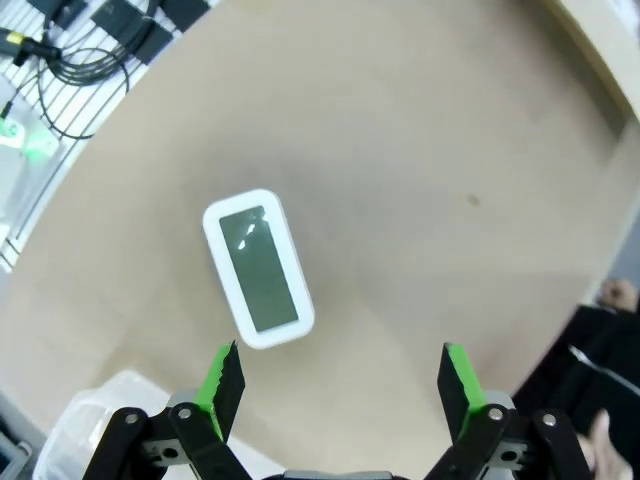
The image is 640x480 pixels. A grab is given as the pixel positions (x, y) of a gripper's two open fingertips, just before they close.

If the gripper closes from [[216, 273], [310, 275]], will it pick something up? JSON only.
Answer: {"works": true}

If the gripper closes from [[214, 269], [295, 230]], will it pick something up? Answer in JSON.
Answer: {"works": true}

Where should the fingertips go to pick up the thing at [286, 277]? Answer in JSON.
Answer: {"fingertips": [[215, 280], [305, 251]]}

